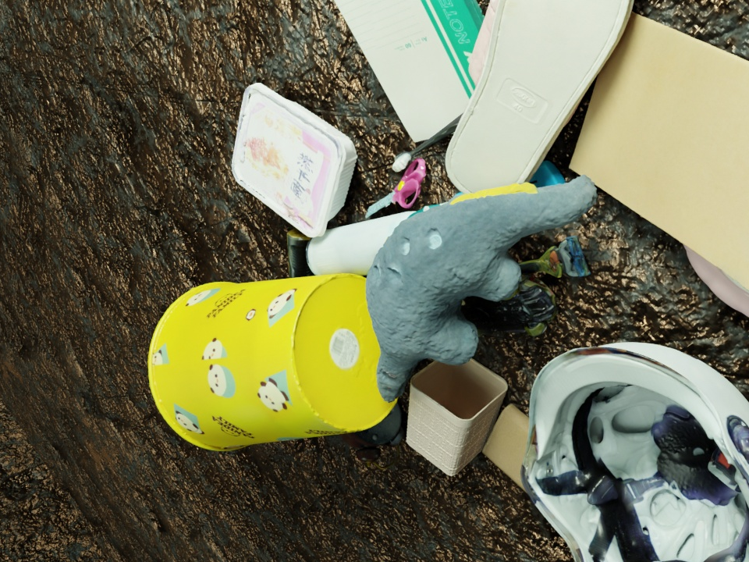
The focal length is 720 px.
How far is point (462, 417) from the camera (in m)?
0.818
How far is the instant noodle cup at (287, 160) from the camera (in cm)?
88.4
